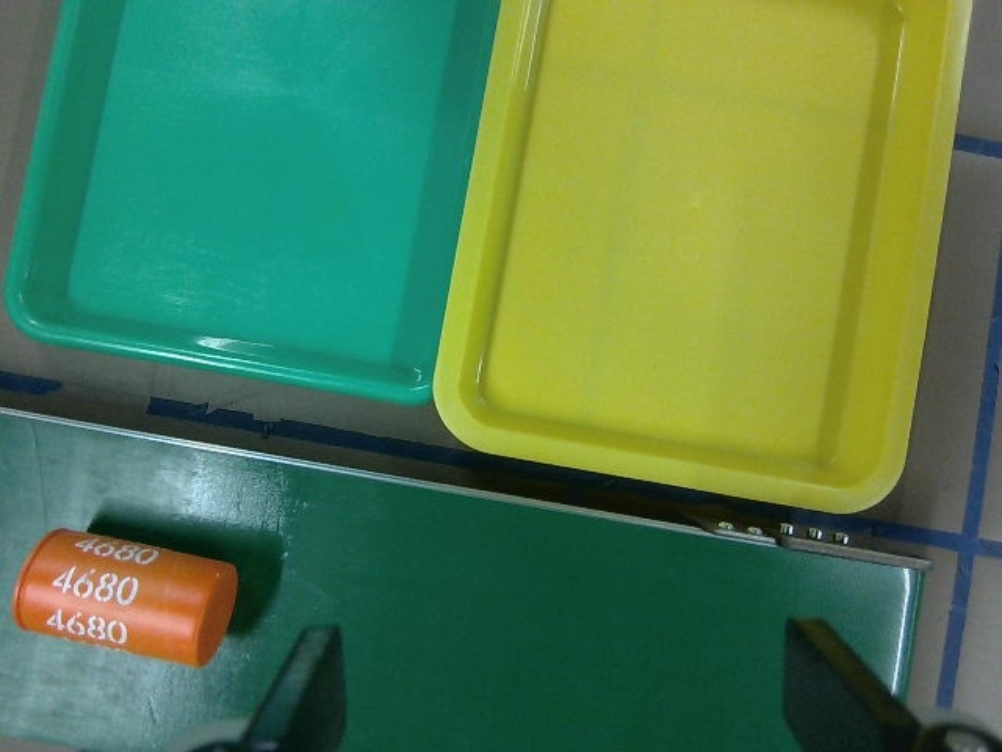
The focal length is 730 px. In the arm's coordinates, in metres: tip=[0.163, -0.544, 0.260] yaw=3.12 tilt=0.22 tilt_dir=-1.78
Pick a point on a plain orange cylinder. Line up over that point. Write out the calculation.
Plain orange cylinder: at (154, 602)
Spot straight below the gripper: (516, 537)
Offset right in the picture: about -0.163 m
Offset up in the picture: about -0.022 m
Picture right, in the arm's axes = (cos(yaw), sin(yaw)) = (cos(3.12), sin(3.12)) = (-1.000, 0.022)
Picture up, in the arm's axes = (-sin(yaw), cos(yaw)) = (-0.022, -1.000)
Move = offset right * picture right + offset up * picture up = -0.163 * (-1.000, 0.022) + (-0.022) * (-0.022, -1.000) = (0.163, 0.018) m
Target = tip + move = (0.163, -0.544) + (0.163, 0.018) = (0.326, -0.526) m
Distance to move = sqrt(0.163^2 + 0.018^2) = 0.164 m
Lined up before the move (within 0.02 m)? 0.164 >= 0.02, so no
